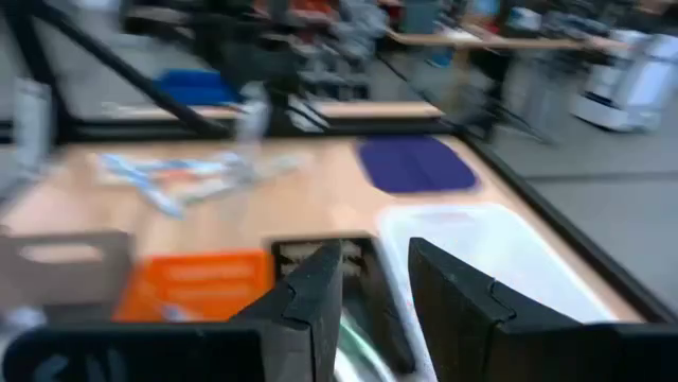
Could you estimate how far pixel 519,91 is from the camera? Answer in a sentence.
The depth of pixel 519,91 is 3397 mm.
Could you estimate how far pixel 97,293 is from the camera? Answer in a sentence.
The depth of pixel 97,293 is 322 mm.
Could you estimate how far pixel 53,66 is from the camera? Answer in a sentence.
The depth of pixel 53,66 is 510 mm.
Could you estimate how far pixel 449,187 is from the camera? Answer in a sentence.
The depth of pixel 449,187 is 541 mm.
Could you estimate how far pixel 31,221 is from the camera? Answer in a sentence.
The depth of pixel 31,221 is 416 mm.
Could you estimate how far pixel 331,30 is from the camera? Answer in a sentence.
The depth of pixel 331,30 is 2016 mm.
